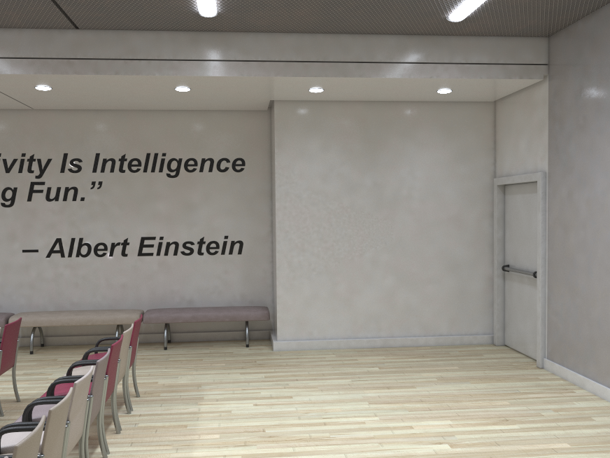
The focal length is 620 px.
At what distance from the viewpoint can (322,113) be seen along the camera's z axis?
8745 millimetres

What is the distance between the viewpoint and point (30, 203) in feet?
30.1

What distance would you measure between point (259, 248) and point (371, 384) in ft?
10.8

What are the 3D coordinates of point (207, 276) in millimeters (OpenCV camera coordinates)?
(-1495, 734, 9472)

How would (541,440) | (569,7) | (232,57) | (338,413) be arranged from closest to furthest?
(541,440) → (338,413) → (569,7) → (232,57)

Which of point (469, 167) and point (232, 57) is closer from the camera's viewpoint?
point (232, 57)

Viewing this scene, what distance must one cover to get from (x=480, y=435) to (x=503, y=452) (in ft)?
1.32

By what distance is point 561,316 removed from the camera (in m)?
7.24

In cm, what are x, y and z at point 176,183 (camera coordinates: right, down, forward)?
(-195, -68, 939)

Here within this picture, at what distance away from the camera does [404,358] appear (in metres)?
8.18

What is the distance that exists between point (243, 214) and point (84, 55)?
3.46 m

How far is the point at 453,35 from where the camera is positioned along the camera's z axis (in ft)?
24.1

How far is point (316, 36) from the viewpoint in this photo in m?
7.18

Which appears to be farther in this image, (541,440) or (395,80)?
(395,80)

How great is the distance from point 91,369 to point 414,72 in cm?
499

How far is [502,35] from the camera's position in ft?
24.2

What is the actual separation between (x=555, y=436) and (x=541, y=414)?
599 mm

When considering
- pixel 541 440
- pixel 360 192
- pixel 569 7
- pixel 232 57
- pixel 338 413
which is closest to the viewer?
pixel 541 440

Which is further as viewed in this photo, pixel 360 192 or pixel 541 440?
pixel 360 192

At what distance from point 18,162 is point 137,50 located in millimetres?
3355

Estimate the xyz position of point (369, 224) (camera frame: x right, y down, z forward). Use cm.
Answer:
(92, -6, 886)

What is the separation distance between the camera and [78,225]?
30.3ft

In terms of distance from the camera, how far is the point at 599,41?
6449mm
